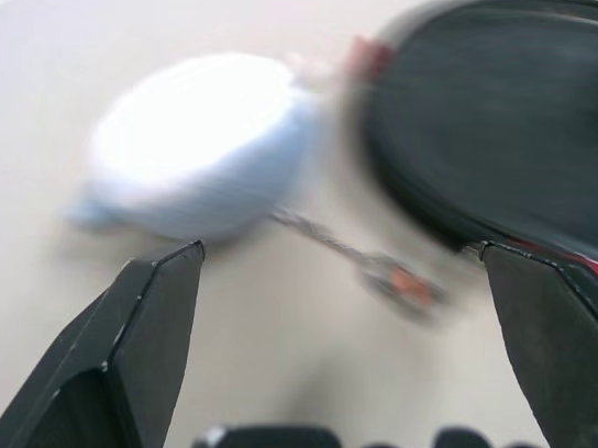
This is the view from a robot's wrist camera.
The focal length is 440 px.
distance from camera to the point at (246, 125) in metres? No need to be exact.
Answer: 0.16 m
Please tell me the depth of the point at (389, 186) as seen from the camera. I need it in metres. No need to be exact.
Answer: 0.20 m
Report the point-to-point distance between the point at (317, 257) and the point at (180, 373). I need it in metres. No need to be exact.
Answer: 0.11 m
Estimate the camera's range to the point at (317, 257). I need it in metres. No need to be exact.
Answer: 0.19 m
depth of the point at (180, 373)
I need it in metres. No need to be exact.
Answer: 0.09 m
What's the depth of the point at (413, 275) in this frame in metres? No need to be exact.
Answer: 0.18 m
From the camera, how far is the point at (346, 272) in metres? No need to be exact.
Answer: 0.18 m
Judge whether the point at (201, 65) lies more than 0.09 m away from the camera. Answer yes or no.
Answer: Yes
